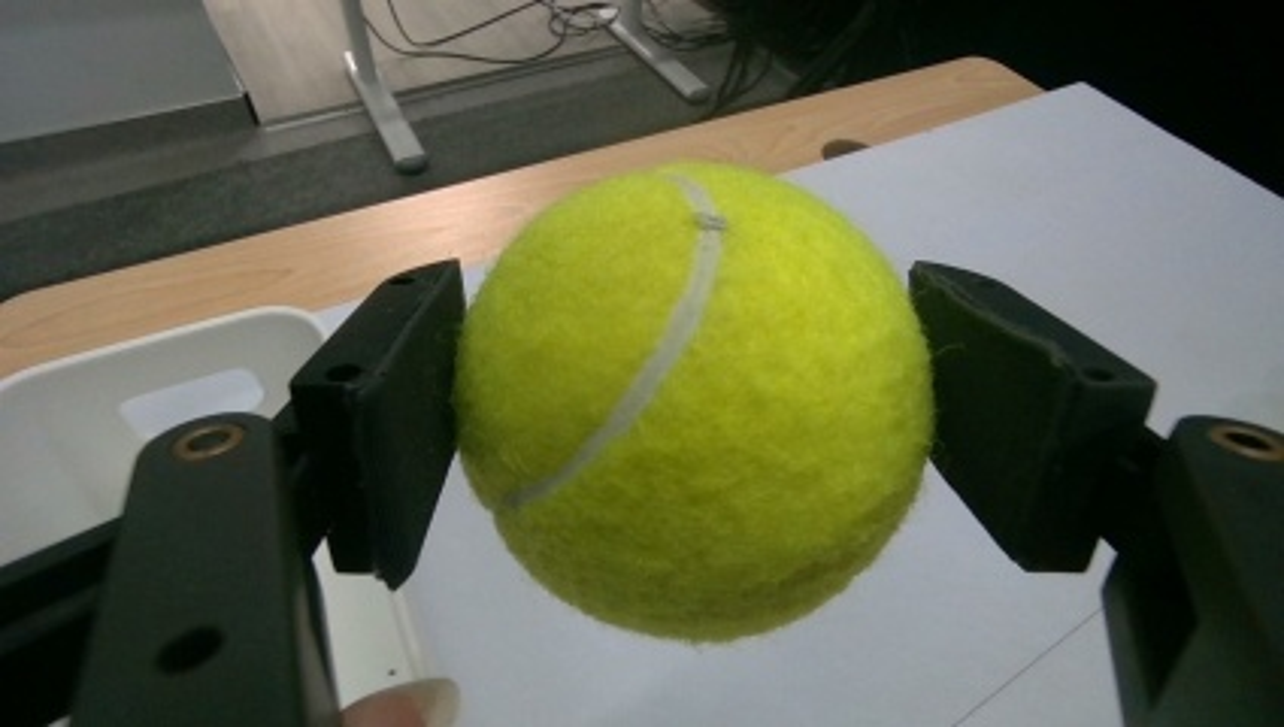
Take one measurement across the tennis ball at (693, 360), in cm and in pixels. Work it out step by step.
Actual span ~ 5.5 cm
Edge pixels: (693, 165), (693, 640)
Span in the image = 640 - 165 = 475 px
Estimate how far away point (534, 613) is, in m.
0.253
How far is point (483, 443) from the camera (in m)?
0.075
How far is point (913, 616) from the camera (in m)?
0.264
